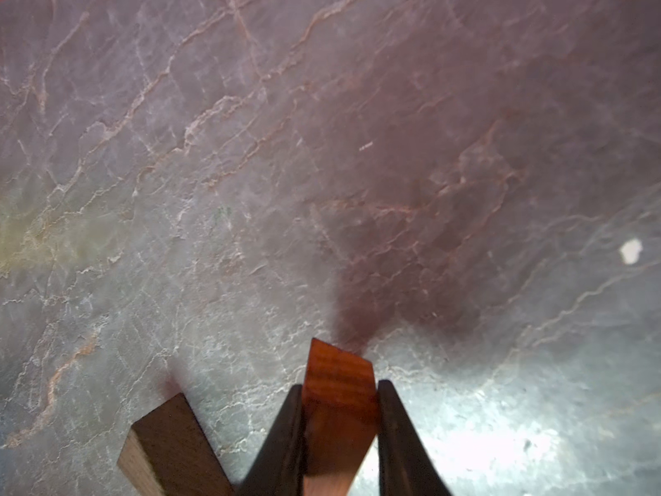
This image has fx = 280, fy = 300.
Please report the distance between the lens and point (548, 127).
It's roughly 3.8 inches from the lens.
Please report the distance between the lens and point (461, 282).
It's roughly 4.3 inches from the lens.
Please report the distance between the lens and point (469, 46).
It's roughly 4.0 inches from the lens.
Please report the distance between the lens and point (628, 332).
It's roughly 3.6 inches from the lens.
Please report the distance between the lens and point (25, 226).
It's roughly 8.5 inches from the lens.
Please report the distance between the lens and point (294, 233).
It's roughly 5.3 inches from the lens.
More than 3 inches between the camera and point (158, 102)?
Yes
